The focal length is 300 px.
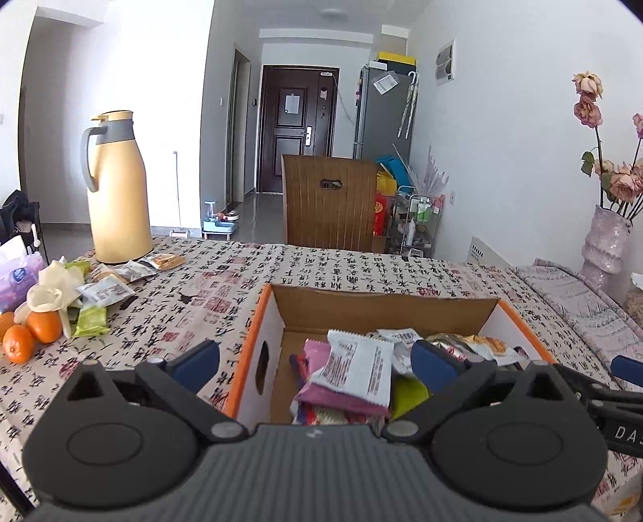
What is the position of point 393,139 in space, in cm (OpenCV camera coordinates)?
(78.7, -130.4, 277.7)

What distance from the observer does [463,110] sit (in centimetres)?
159.2

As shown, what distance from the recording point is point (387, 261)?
642 millimetres

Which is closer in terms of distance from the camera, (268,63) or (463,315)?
(463,315)

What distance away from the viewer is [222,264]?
0.566 m

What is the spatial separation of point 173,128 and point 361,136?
5.963 ft

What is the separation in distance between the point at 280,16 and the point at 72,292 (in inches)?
170.00

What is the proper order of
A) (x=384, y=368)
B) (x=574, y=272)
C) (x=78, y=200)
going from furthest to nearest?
(x=78, y=200) > (x=574, y=272) > (x=384, y=368)

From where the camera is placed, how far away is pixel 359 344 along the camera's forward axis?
0.256 metres

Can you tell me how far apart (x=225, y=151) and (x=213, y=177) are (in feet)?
1.656

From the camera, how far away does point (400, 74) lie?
8.072 feet

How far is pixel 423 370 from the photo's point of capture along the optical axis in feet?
0.388

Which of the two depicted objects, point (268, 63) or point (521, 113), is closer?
point (521, 113)

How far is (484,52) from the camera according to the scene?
46.97 inches

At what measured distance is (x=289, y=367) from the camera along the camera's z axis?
33.0 centimetres

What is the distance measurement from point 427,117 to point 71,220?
3.973m

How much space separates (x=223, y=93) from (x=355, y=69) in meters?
2.248

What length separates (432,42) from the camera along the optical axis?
1963mm

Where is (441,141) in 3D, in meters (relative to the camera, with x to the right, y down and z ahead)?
(0.947, -0.957, 1.984)

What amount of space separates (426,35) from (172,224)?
3.101 m

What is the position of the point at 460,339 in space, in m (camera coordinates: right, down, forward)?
(0.193, 0.095, 0.359)

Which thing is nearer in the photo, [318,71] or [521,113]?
[521,113]

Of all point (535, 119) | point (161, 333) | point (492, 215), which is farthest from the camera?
point (492, 215)
